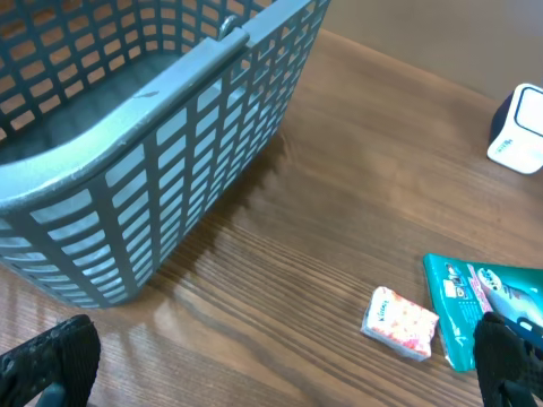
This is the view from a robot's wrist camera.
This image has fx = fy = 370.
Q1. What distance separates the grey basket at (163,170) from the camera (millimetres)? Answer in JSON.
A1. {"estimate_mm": 224}

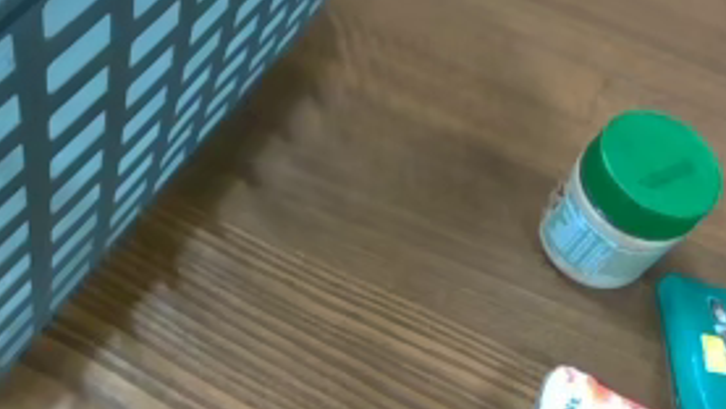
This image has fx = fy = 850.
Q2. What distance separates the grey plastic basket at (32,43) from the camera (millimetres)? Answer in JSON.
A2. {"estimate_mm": 188}

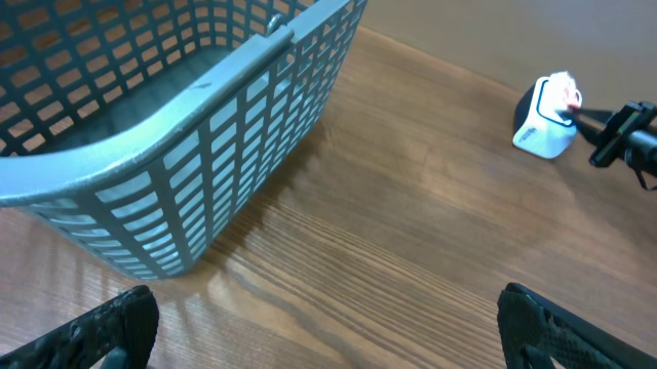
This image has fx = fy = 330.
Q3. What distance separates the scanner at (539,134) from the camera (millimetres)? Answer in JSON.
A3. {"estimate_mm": 580}

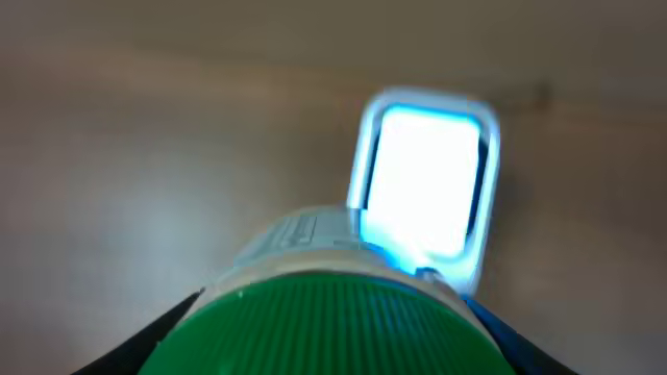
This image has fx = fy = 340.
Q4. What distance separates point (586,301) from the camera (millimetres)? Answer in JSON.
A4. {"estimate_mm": 253}

